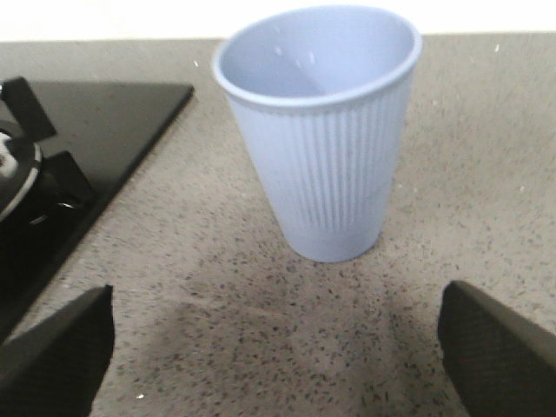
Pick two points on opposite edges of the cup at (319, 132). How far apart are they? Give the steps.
Physical size ≈ 6.9 cm
Edges: (253, 162), (409, 94)
Size in pixels = √((409 - 253)² + (162 - 94)²) = 170 px
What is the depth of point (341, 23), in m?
0.19
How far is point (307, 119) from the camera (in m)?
0.14
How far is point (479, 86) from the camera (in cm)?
31.9
